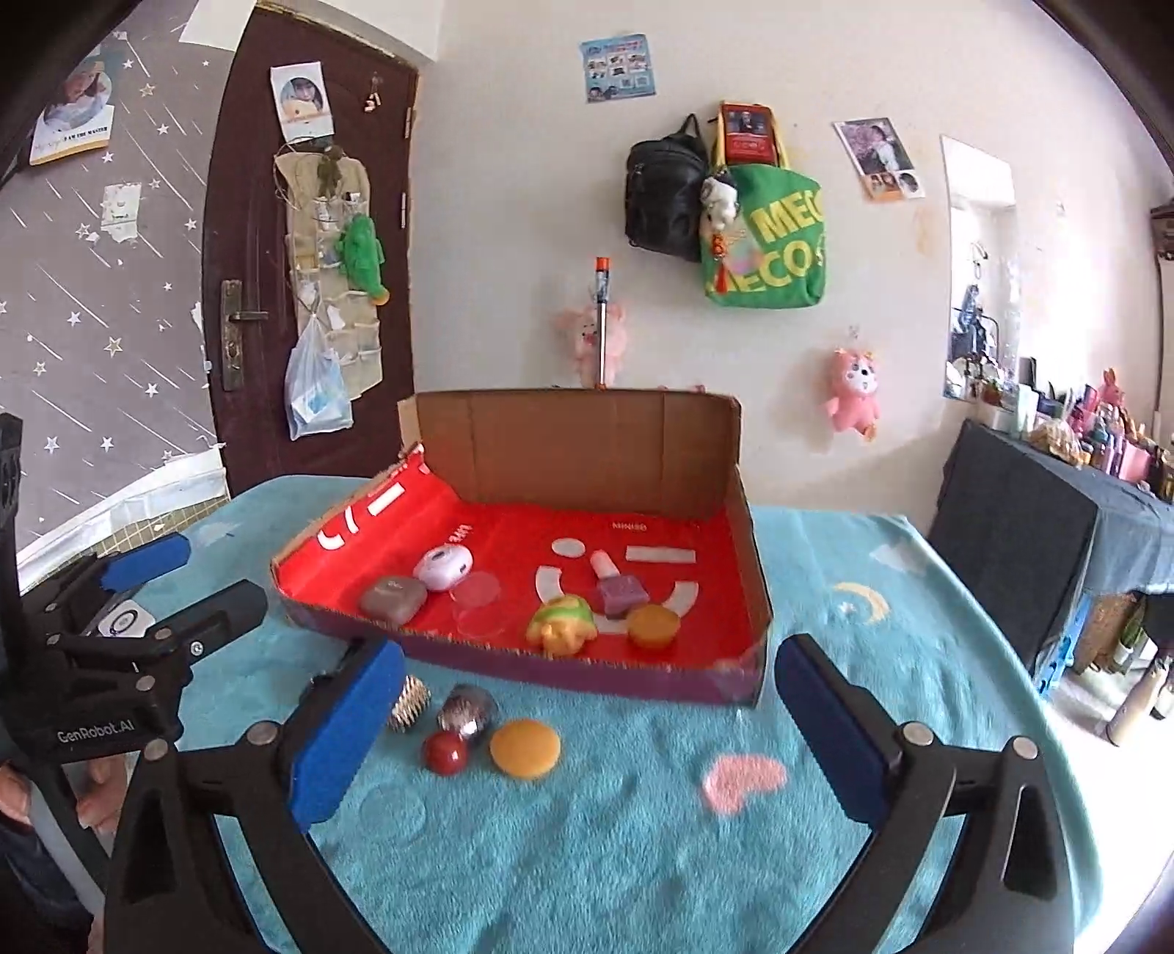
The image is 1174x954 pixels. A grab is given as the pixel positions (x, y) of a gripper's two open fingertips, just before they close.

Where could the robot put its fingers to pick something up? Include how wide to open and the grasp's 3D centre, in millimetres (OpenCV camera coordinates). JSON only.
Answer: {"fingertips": [[496, 788], [554, 727]], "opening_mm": 53, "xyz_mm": [-34, 135, 217]}

